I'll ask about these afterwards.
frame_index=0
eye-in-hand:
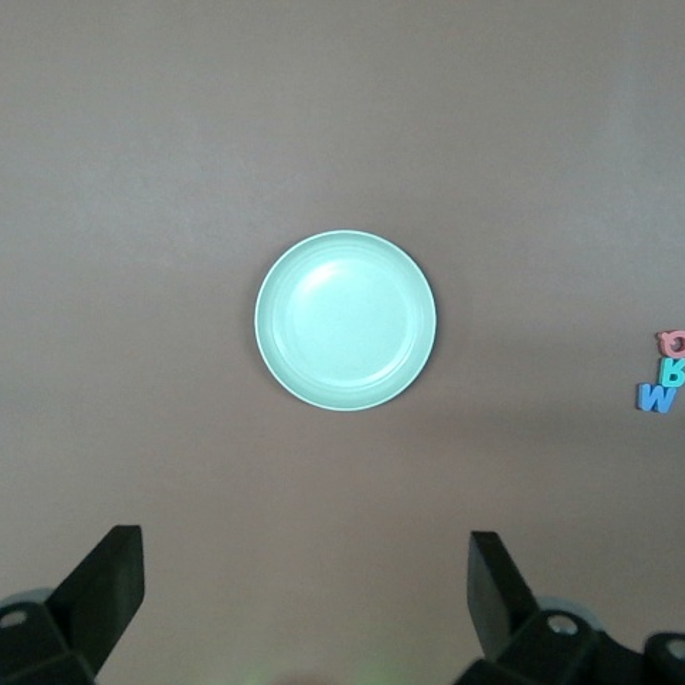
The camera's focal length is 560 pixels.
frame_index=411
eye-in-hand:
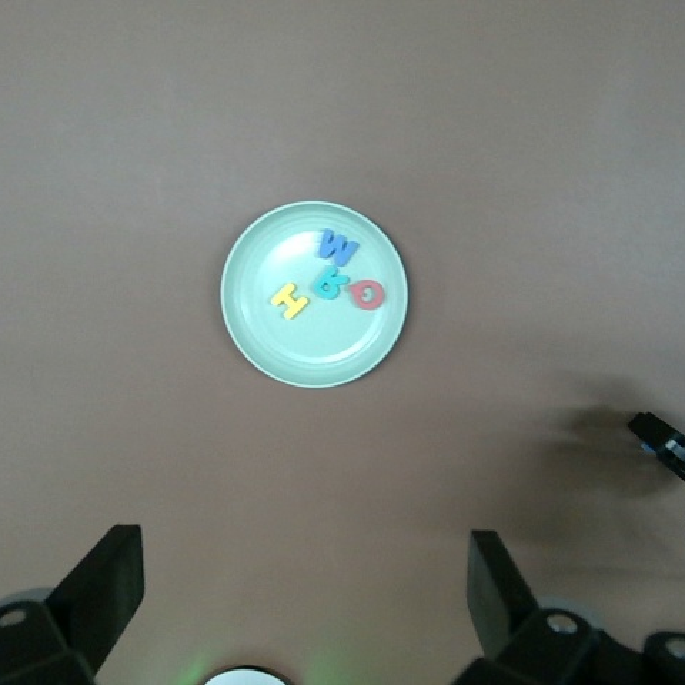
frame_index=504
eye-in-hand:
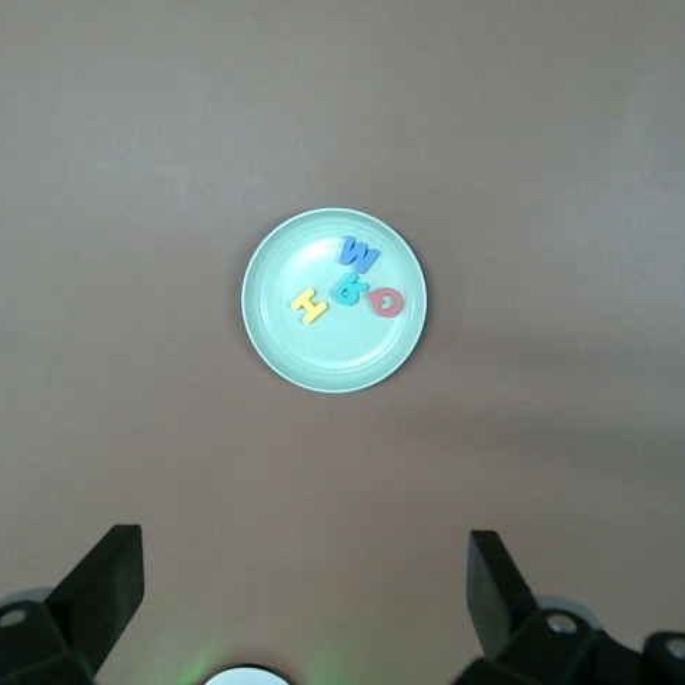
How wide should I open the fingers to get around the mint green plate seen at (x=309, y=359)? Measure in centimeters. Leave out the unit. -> 19.9
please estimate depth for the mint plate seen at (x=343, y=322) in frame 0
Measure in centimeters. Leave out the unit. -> 63.0
